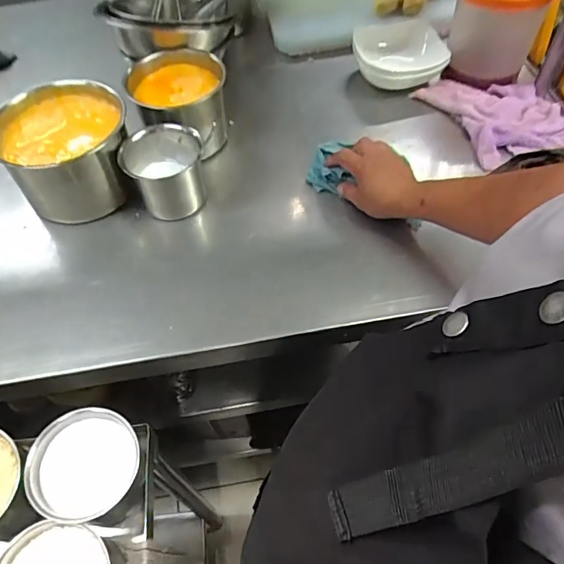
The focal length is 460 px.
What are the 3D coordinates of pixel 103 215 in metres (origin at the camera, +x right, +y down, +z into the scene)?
(-0.276, -0.100, 0.702)

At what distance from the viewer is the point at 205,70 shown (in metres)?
0.764

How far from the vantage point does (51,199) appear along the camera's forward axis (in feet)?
2.178

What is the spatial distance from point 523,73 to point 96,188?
78.8cm

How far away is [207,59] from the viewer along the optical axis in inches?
30.36

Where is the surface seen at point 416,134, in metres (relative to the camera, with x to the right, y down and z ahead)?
(0.226, -0.244, 0.813)

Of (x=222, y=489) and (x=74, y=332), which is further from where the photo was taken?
(x=222, y=489)

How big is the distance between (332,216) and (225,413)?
1.383 ft

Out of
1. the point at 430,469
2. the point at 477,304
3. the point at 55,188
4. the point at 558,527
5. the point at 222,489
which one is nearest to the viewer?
the point at 558,527

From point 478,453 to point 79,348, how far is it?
20.49 inches

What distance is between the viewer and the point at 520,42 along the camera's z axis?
2.814 feet

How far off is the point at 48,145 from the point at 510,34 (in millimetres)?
786

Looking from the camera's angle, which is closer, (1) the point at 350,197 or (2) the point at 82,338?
(2) the point at 82,338

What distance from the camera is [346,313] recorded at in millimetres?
584

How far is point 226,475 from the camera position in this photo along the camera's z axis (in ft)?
4.166

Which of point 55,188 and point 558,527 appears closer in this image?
point 558,527

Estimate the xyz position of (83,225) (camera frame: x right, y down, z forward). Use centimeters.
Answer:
(-30.7, -8.5, 70.1)

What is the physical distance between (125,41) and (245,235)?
0.402 meters

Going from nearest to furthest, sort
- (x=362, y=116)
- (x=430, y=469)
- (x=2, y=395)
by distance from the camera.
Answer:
(x=430, y=469), (x=2, y=395), (x=362, y=116)

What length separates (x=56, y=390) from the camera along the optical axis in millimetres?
566

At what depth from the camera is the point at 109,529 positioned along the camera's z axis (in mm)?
508

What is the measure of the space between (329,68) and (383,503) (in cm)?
95.0

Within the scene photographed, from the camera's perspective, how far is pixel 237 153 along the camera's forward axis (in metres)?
0.862
